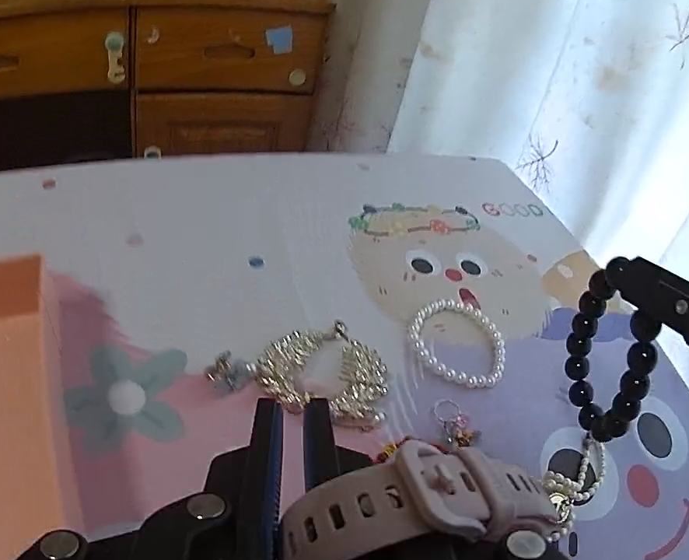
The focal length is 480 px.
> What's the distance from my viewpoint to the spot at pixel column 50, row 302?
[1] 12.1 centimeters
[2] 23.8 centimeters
2
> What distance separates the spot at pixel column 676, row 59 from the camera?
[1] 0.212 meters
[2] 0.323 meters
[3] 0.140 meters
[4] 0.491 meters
2
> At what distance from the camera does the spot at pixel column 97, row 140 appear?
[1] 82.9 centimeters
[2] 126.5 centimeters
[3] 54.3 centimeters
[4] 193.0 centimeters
1
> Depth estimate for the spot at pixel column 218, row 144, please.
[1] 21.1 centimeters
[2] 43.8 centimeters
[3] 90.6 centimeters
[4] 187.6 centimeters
3
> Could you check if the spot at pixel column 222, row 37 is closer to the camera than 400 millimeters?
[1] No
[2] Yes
1
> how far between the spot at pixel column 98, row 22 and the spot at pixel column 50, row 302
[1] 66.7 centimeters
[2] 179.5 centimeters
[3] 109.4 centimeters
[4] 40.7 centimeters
1
